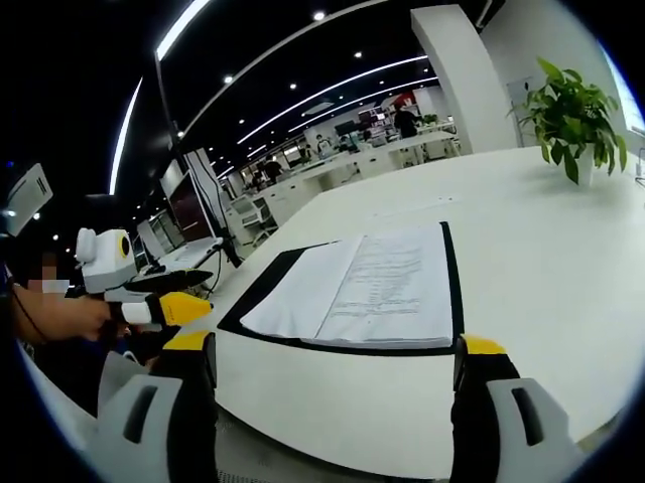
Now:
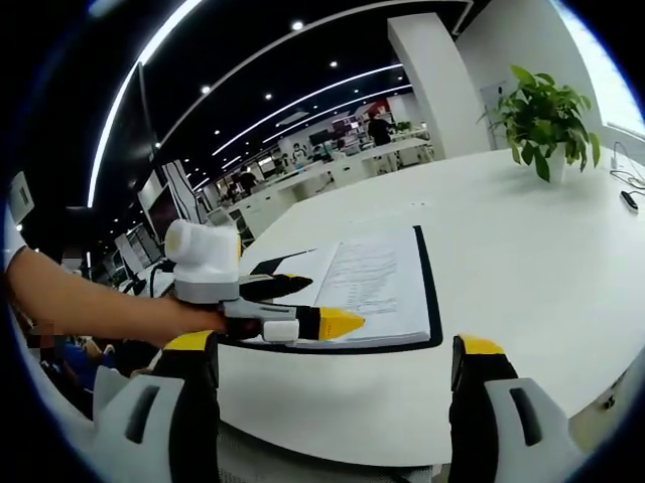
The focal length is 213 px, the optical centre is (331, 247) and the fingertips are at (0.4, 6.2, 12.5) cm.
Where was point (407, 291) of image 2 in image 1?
[431, 292]
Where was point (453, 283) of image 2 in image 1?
[477, 285]
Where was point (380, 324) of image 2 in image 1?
[401, 325]
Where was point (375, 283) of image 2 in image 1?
[398, 280]
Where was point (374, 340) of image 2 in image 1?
[393, 342]
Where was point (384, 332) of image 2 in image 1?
[404, 334]
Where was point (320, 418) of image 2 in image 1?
[331, 419]
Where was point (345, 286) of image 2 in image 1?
[367, 281]
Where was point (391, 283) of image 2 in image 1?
[415, 281]
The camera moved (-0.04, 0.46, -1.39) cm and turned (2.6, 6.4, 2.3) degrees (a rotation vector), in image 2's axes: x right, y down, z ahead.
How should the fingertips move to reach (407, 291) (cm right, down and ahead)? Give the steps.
Match in image 1: (431, 292)
Lens distortion: small
Corrected for the turn = (431, 292) rotated by (-2.6, -6.4, -2.3) degrees = (406, 296)
Disparity in y = 296 - 291 = 5 px, too small to triangulate
Estimated depth ~ 29.3 cm
Right of the camera ~ 11.2 cm
Down from the camera ~ 6.6 cm
From the fingertips = (right, down, depth) - fingertips = (11.2, 6.6, 29.3) - (0.4, 6.2, 12.5) = (10.8, 0.4, 16.8) cm
Would closing now pinch that exact spot? no
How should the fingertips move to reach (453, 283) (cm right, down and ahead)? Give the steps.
Match in image 1: (477, 285)
Lens distortion: too large to triangulate
Estimated depth ~ 28.1 cm
Right of the camera ~ 18.4 cm
Down from the camera ~ 5.5 cm
From the fingertips = (right, down, depth) - fingertips = (18.4, 5.5, 28.1) - (0.4, 6.2, 12.5) = (18.0, -0.7, 15.6) cm
Would closing now pinch that exact spot? no
